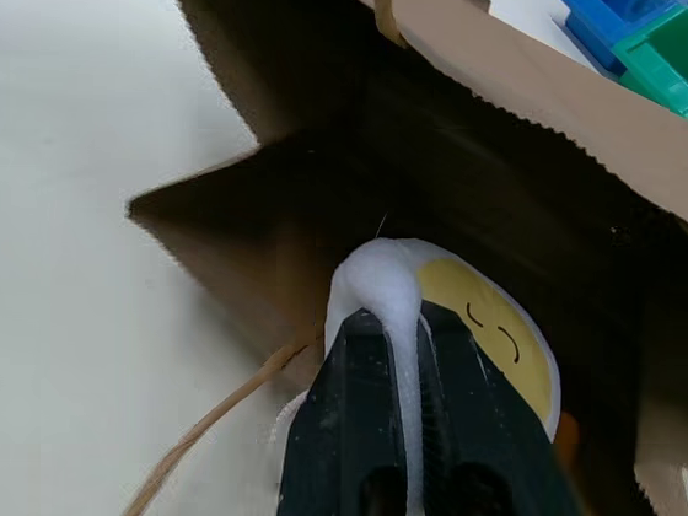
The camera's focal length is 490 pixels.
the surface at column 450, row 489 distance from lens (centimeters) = 5.9
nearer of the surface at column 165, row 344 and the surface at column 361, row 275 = surface at column 361, row 275
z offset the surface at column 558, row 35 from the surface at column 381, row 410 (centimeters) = 48.1
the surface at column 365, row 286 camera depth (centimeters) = 8.8
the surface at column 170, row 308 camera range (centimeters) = 16.3
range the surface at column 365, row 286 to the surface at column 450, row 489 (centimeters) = 3.9
